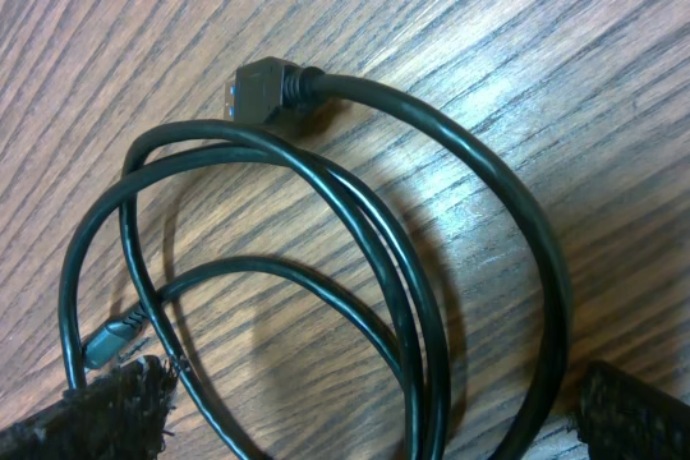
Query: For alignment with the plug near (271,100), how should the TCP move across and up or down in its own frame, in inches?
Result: 1.1 inches to the left, 2.2 inches up
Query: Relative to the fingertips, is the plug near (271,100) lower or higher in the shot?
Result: higher
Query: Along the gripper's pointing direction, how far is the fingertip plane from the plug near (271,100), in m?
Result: 0.037 meters
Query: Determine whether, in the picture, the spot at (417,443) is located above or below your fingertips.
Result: below
